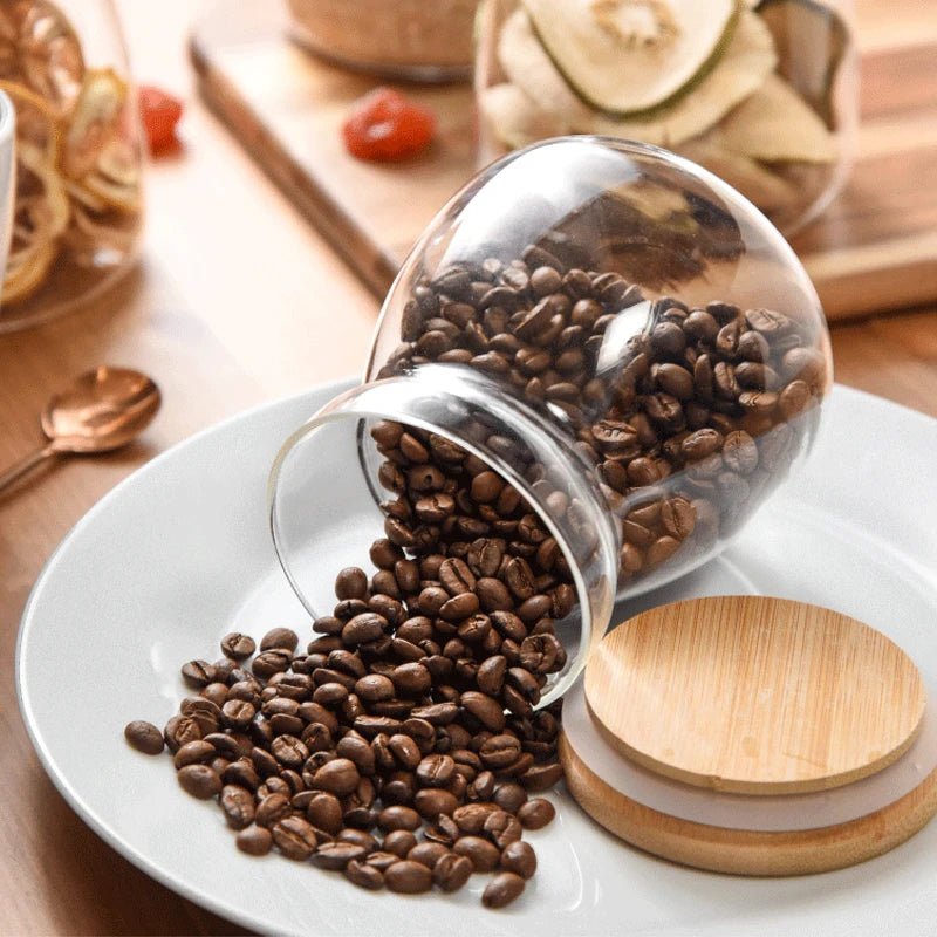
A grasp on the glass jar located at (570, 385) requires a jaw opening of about 11.3 cm.
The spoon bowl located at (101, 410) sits 74.1 cm from the camera.
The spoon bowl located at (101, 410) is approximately 2.5 cm in width.
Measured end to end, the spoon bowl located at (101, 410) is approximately 3.8 cm.
